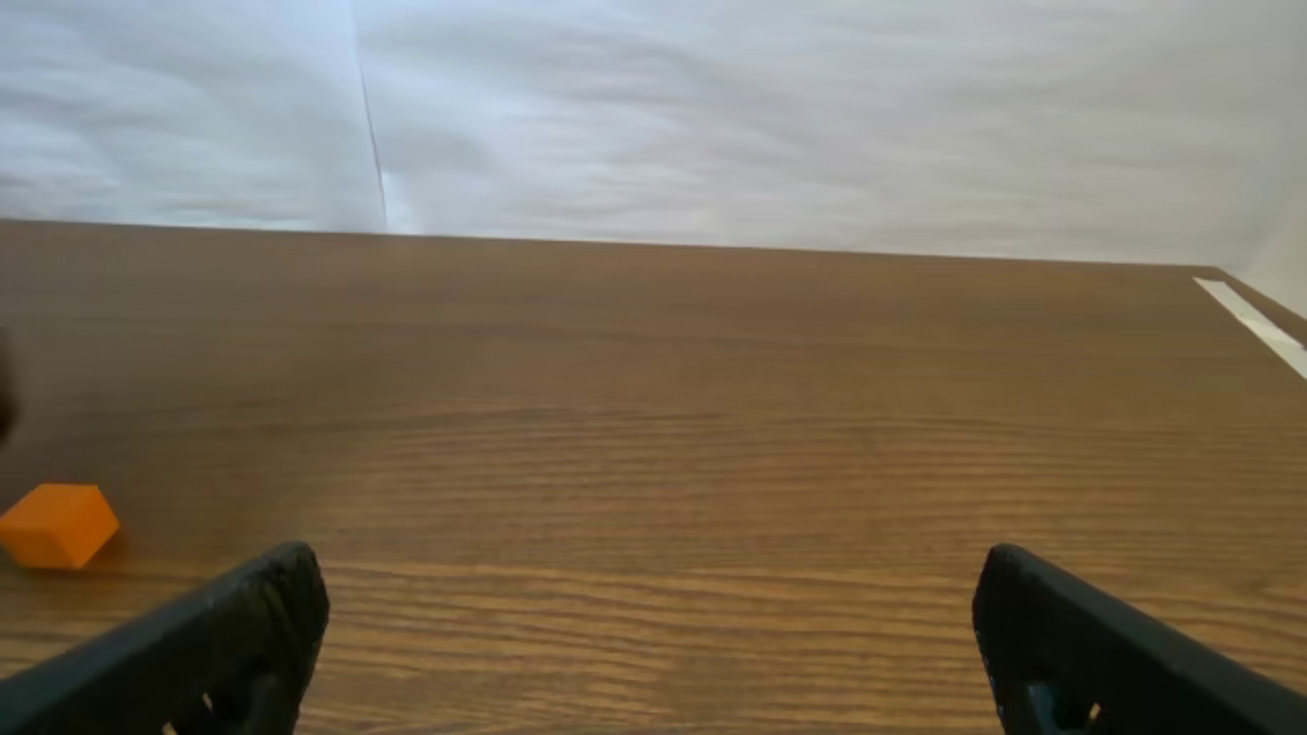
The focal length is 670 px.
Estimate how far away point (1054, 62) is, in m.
0.529
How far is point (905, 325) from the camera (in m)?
0.516
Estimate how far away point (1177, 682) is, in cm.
6.2
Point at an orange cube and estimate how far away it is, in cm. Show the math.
Pixel: (56, 523)
Opposite edges: (59, 482), (59, 568)
Size in pixels = 568 - 482 = 86 px
Actual size ~ 3.8 cm
Depth = focal length * actual size / size in pixels = 670 * 3.8 / 86 = 29.6 cm
